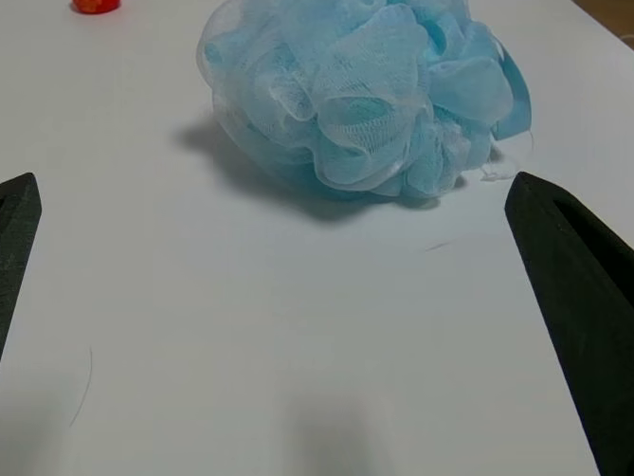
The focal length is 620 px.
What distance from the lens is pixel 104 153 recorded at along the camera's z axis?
0.333 m

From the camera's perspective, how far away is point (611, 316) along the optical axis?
9.9 cm

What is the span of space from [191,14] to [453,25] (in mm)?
293

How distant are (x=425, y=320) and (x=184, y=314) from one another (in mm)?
99

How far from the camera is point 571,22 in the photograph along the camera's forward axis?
535mm

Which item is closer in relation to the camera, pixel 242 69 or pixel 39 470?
pixel 39 470

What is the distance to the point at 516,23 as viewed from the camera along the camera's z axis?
524mm

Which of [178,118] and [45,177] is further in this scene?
[178,118]

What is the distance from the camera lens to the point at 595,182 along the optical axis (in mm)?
355

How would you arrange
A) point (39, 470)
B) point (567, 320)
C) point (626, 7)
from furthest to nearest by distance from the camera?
point (626, 7), point (39, 470), point (567, 320)

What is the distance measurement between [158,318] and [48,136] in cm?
16.1

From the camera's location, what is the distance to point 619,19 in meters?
2.414

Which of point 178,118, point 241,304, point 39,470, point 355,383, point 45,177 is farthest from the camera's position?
point 178,118

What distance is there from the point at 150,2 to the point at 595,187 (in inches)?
14.66

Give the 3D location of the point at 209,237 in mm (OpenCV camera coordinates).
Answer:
(-51, 0, 289)

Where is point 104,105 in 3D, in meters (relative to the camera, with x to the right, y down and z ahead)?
(-0.134, -0.084, 0.373)

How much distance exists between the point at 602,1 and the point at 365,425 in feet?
8.983

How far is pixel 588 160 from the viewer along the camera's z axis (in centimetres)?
37.1

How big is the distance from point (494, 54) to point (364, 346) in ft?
0.464

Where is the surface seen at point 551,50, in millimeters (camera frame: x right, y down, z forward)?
(171, -140, 488)

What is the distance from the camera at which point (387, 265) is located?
0.287m

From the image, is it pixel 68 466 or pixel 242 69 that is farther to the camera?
pixel 242 69

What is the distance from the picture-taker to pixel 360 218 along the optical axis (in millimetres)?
312
